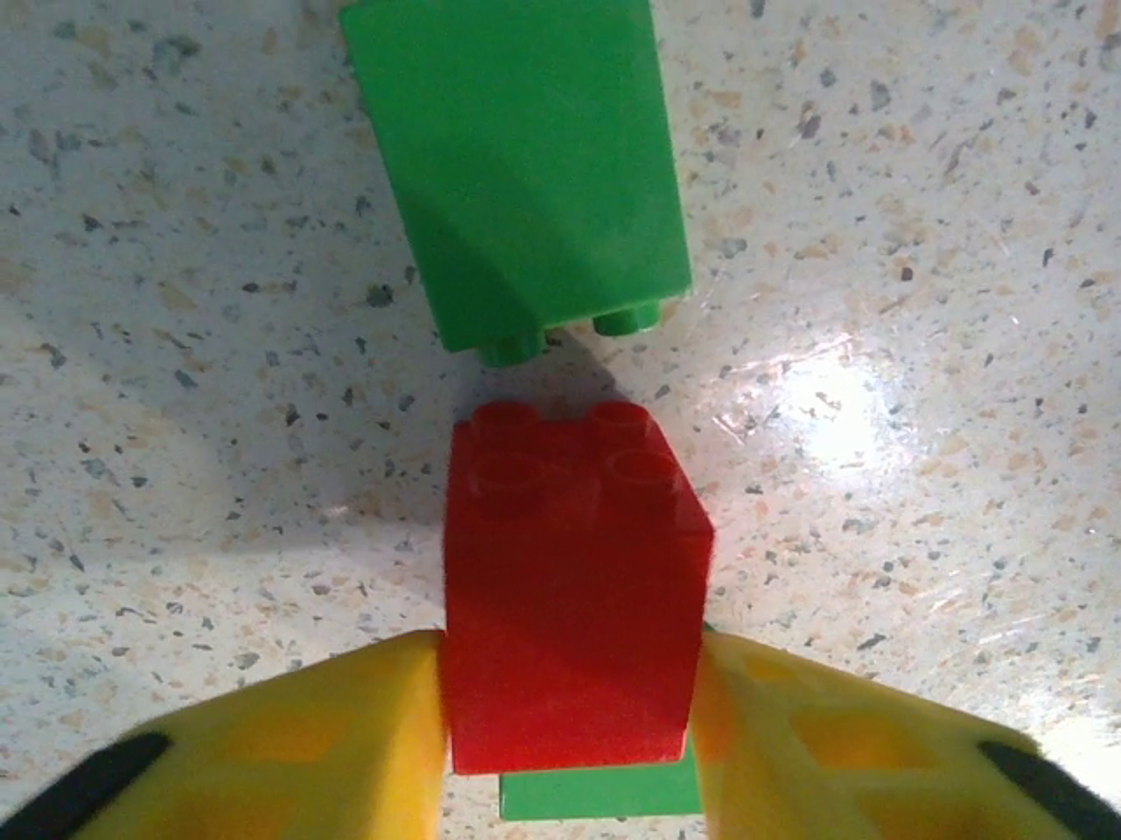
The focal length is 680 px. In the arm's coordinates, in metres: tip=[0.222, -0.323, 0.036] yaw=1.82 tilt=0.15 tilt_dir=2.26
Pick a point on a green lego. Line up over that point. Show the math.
Green lego: at (526, 167)
Going straight down, the gripper lands at: (569, 669)
Error right in the image ≈ -0.003 m
Error up in the image ≈ 0.064 m
Image right, in the arm's axes = (cos(yaw), sin(yaw)) = (cos(1.82), sin(1.82)) = (-0.247, 0.969)
Image up, in the arm's axes = (-sin(yaw), cos(yaw)) = (-0.969, -0.247)
Move = error right × image right + error up × image up = -0.003 × (-0.247, 0.969) + 0.064 × (-0.969, -0.247) = (-0.061, -0.019) m
Target = tip + move = (0.222, -0.323) + (-0.061, -0.019) = (0.161, -0.342) m
Length of the move = √((-0.061)² + (-0.019)²) = 0.064 m
Already lined up (within 0.02 m)? 0.064 ≥ 0.02, so no
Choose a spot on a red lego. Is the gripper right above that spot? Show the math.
Red lego: at (570, 587)
Going straight down, the gripper lands at: (569, 669)
Error right in the image ≈ 0.000 m
Error up in the image ≈ 0.019 m
Image right, in the arm's axes = (cos(yaw), sin(yaw)) = (cos(1.82), sin(1.82)) = (-0.247, 0.969)
Image up, in the arm's axes = (-sin(yaw), cos(yaw)) = (-0.969, -0.247)
Move = error right × image right + error up × image up = 0.000 × (-0.247, 0.969) + 0.019 × (-0.969, -0.247) = (-0.018, -0.005) m
Target = tip + move = (0.222, -0.323) + (-0.018, -0.005) = (0.204, -0.328) m
Length of the move = √((-0.018)² + (-0.005)²) = 0.019 m
Lined up (within 0.02 m)? 0.019 < 0.02, so yes
